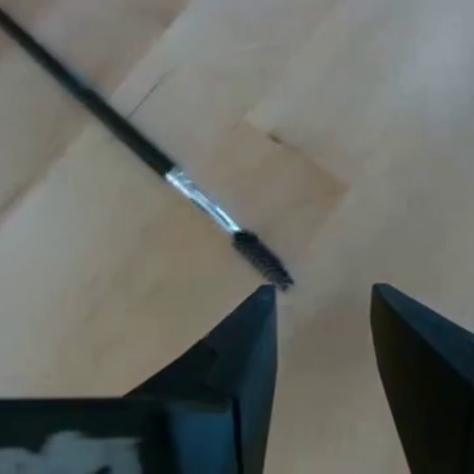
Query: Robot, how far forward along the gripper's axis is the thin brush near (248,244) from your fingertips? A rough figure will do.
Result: 3 cm
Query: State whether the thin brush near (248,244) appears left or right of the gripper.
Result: Left
